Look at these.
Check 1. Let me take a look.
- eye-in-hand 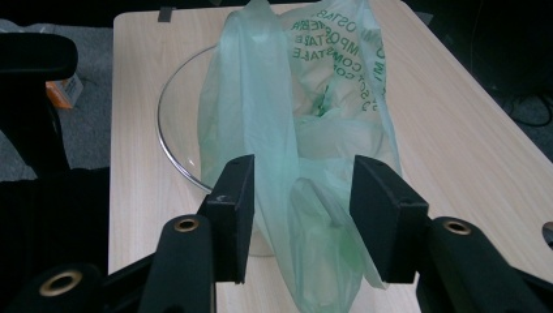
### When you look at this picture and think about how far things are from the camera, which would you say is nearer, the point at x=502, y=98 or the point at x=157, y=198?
the point at x=157, y=198

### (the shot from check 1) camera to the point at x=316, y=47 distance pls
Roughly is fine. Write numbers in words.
twenty-three centimetres

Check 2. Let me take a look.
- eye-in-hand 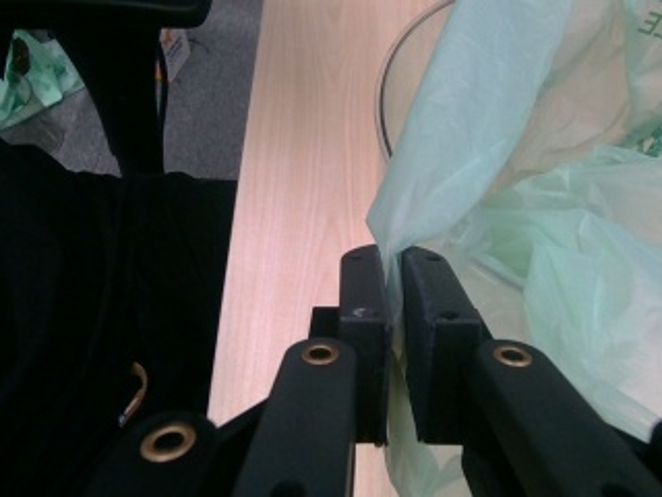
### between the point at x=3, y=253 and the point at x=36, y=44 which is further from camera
the point at x=36, y=44

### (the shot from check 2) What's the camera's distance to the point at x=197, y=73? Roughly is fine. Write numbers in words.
one hundred twenty-four centimetres

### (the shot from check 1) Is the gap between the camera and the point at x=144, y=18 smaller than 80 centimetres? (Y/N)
Y

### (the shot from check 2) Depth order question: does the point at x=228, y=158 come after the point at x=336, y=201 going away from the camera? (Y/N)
Y

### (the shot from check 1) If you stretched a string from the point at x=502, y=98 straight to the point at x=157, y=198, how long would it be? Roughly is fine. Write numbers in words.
one hundred eighty-four centimetres

